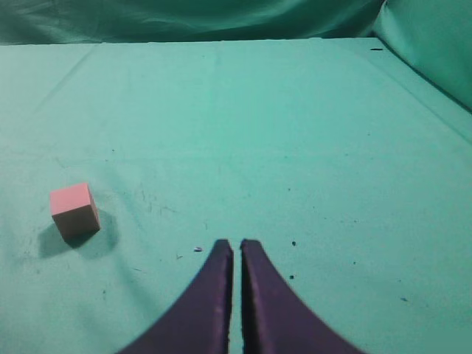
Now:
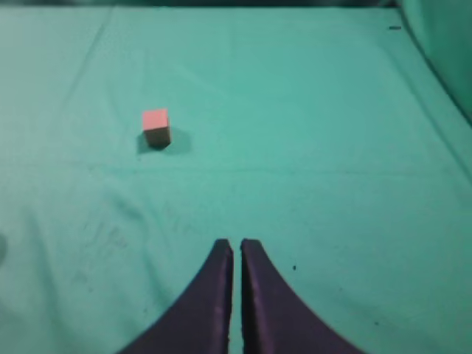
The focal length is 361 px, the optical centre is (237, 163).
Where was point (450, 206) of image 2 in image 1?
out of view
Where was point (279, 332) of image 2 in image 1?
on the gripper
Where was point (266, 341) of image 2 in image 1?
on the gripper
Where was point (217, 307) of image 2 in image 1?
on the gripper
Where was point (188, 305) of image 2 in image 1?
on the gripper
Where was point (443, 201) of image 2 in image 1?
out of view
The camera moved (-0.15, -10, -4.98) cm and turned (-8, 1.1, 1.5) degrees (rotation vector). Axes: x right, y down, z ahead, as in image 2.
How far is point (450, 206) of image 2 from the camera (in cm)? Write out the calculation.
In image 1: out of view, so can't triangulate
Depth ≈ 39.8 cm
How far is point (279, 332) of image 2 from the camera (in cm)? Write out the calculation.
In image 1: it moves with the camera, so can't triangulate
Depth ≈ 6.8 cm
